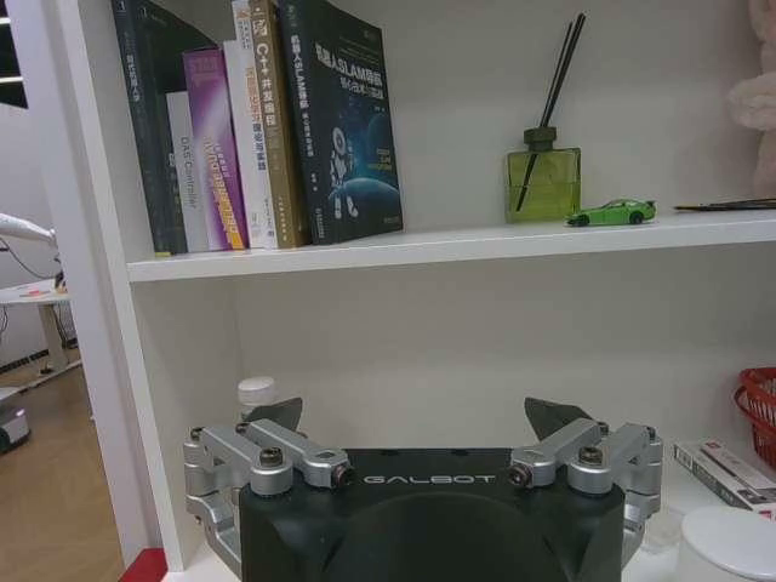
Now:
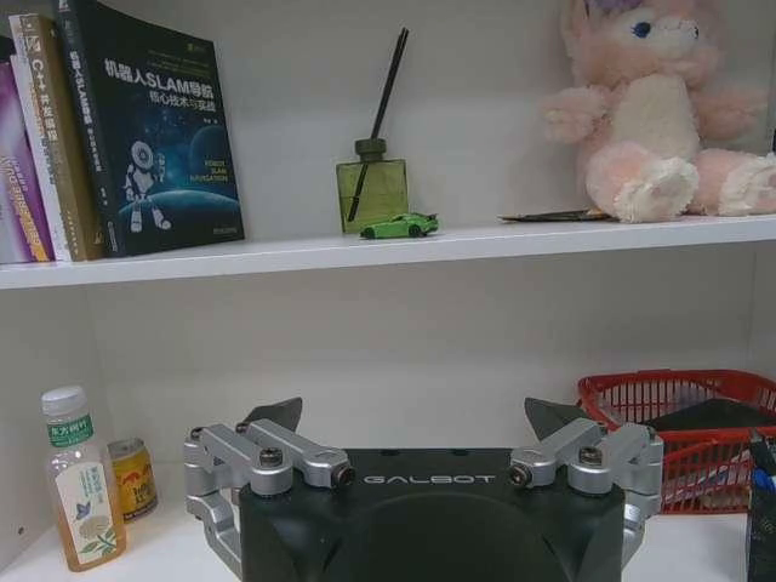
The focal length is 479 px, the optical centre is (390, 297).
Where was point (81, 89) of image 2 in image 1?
[299, 73]
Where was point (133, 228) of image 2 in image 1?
[336, 215]
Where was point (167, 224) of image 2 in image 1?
[356, 212]
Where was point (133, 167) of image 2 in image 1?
[335, 153]
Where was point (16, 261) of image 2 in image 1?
[210, 249]
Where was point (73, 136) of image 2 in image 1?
[286, 121]
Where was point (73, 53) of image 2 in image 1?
[294, 37]
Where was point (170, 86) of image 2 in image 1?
[353, 73]
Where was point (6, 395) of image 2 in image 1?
[187, 386]
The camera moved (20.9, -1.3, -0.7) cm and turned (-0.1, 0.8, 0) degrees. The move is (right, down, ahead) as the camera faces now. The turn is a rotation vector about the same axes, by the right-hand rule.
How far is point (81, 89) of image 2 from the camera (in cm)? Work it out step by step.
Same point in image 1: (299, 73)
Lens distortion: small
Without the rotation = (299, 73) rotated by (0.1, -0.8, 0) degrees = (292, 71)
Shift in x = 292 - 81 = 211 px
Pixels from centre = 292 - 390 = -98 px
Depth = (focal length * move right - pixels from centre * move ahead) / shift = (479 * 20.9 - (-98) * (-0.7)) / 211 = (10011.1 - 68.6) / 211 = 9942.5 / 211 = 47.1 cm
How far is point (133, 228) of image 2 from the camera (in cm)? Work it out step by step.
Same point in image 1: (336, 215)
Lens distortion: small
Without the rotation = (336, 215) rotated by (0.1, -0.8, 0) degrees = (329, 214)
Shift in x = 329 - 133 = 196 px
Pixels from centre = 329 - 390 = -61 px
Depth = (focal length * move right - pixels from centre * move ahead) / shift = (479 * 20.9 - (-61) * (-0.7)) / 196 = (10011.1 - 42.7) / 196 = 9968.4 / 196 = 50.9 cm
